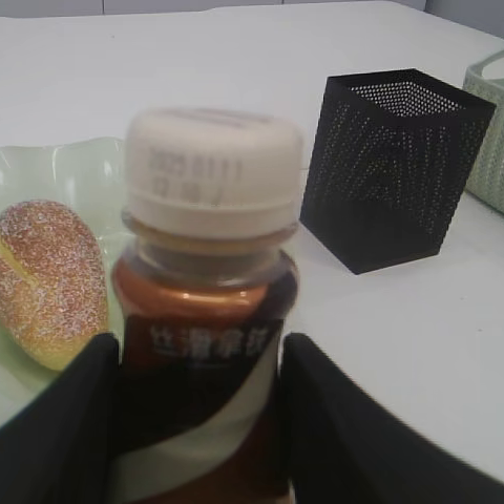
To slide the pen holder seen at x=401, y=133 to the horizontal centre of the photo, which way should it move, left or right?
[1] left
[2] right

[1]

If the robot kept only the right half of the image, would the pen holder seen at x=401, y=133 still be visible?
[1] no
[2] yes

[2]

